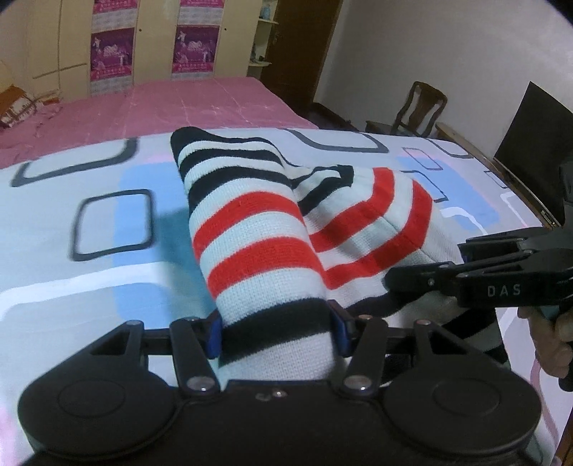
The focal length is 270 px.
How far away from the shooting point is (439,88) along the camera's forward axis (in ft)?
5.87

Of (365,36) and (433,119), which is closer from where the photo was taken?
(433,119)

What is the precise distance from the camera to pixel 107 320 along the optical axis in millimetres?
200

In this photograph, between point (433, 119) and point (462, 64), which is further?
point (433, 119)

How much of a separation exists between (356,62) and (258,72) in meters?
1.18

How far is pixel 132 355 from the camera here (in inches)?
2.57

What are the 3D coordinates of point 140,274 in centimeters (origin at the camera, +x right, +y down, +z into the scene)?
(-14.6, 3.2, 24.4)

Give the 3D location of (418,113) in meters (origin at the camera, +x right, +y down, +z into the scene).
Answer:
(1.300, -1.230, 2.061)

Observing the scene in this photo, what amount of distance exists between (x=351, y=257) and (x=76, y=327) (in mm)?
251

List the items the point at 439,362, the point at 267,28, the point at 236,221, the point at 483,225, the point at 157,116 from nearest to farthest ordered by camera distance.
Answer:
the point at 439,362 → the point at 236,221 → the point at 483,225 → the point at 157,116 → the point at 267,28

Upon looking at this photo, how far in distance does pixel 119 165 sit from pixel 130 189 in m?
0.08

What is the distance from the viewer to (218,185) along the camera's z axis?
14.2 centimetres

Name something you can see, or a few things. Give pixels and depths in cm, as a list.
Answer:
- wooden chair (419, 108): 203.8 cm
- patterned bed sheet (72, 287): 20.8 cm
- small striped sweater (251, 229): 12.6 cm

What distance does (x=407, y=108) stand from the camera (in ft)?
7.05

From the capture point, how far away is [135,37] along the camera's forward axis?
4.849 ft

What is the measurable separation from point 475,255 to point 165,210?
337mm

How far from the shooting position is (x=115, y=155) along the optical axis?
0.38 meters

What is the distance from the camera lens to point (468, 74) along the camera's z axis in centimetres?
147.2
